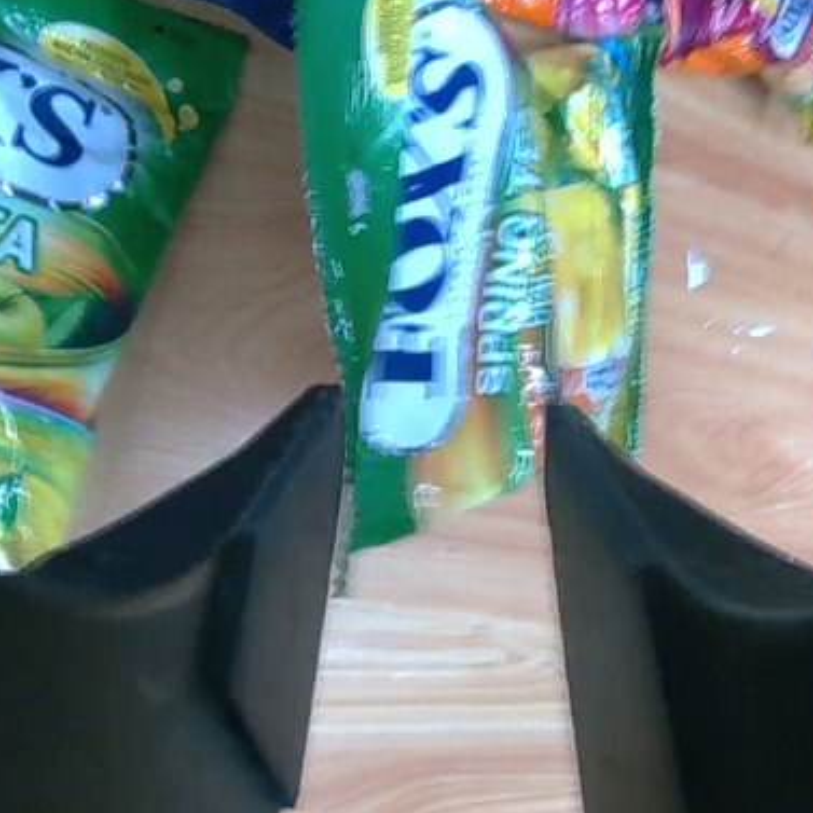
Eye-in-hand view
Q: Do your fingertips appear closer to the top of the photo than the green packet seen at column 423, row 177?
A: No.
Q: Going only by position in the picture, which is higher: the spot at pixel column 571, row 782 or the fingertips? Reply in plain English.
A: In the picture, the fingertips appear higher than the spot at pixel column 571, row 782.
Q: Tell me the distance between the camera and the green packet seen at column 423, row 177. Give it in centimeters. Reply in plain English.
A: Depth: 15.7 cm.
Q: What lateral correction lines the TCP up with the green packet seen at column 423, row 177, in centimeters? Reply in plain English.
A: My estimate is 0.4 cm to the left.
